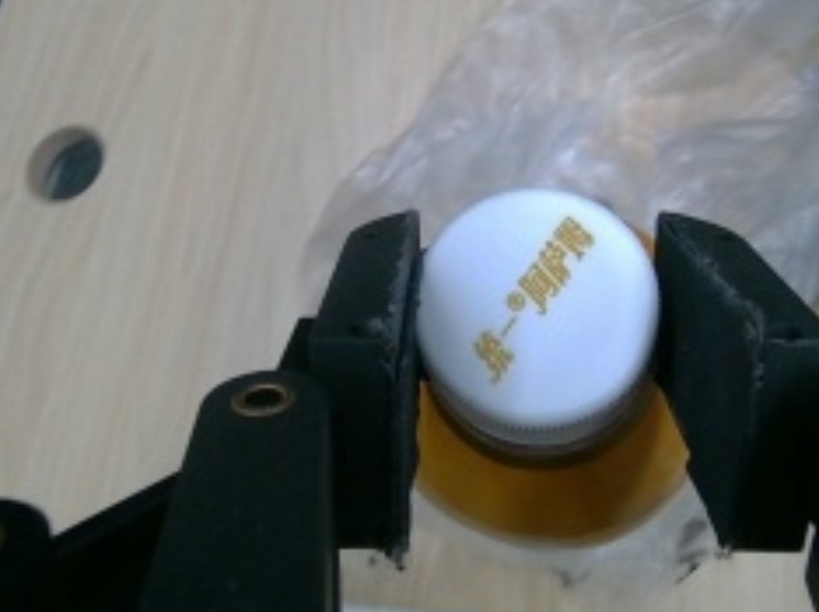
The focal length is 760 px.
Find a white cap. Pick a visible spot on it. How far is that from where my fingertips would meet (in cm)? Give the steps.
Where the fingertips would meet: at (537, 277), depth ≈ 11.4 cm
White cap: at (537, 316), depth ≈ 9.1 cm
Forward = object depth - fingertip depth = 9.1 - 11.4 = -2.3 cm
Right of the fingertips ≈ -0.2 cm
Down from the fingertips ≈ 0.3 cm
Distance = √(forward² + right² + down²) = √((-2.3)² + (-0.2)² + 0.3²) = 2.3 cm
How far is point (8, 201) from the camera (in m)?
0.452
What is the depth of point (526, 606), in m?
0.345
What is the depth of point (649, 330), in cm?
9.1
